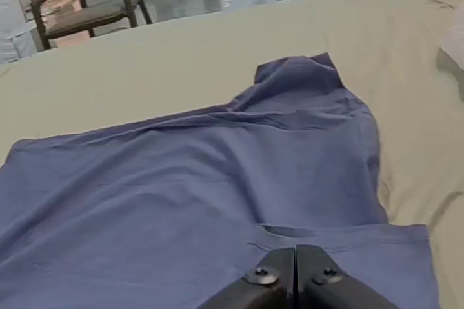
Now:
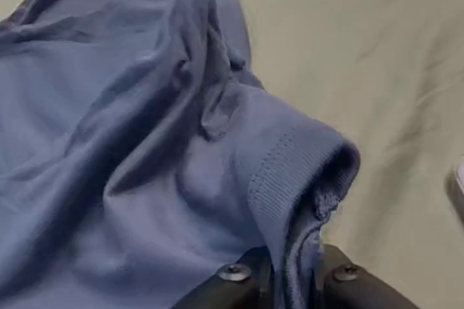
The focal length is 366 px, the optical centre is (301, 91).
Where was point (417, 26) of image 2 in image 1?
out of view
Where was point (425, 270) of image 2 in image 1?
[454, 238]
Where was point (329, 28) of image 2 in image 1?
[421, 139]
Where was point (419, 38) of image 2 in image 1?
out of view
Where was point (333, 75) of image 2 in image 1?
[422, 161]
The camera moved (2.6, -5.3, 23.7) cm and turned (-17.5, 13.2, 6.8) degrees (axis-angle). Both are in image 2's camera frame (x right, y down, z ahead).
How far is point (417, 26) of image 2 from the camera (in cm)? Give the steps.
Same point in image 1: out of view, so can't triangulate
Depth ≈ 23.4 cm
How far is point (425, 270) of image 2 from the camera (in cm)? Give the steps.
Same point in image 1: (454, 238)
Lens distortion: too large to triangulate
Depth ≈ 13.6 cm
